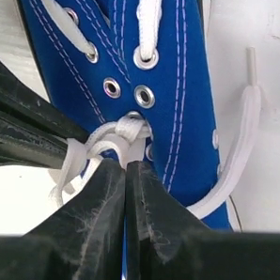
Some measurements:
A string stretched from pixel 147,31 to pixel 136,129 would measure 40mm.
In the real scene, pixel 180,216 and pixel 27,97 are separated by 80mm, point to point.
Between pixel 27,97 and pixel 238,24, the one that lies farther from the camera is pixel 238,24.
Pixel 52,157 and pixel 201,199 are 67mm apart.
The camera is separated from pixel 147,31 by 144mm.
